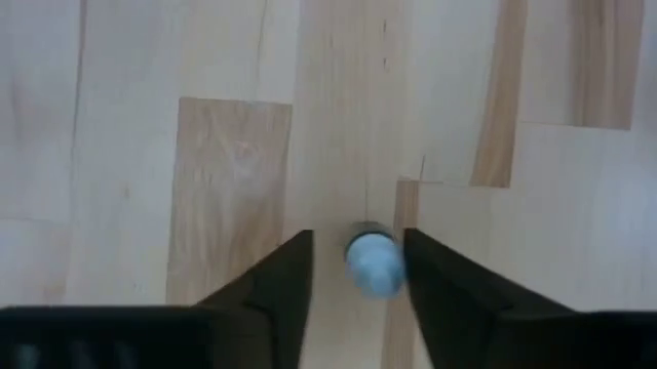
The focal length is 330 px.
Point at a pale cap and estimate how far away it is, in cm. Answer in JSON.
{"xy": [374, 263], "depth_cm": 8.9}
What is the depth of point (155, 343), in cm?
3.5
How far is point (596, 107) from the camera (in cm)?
12.4
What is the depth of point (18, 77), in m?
0.134
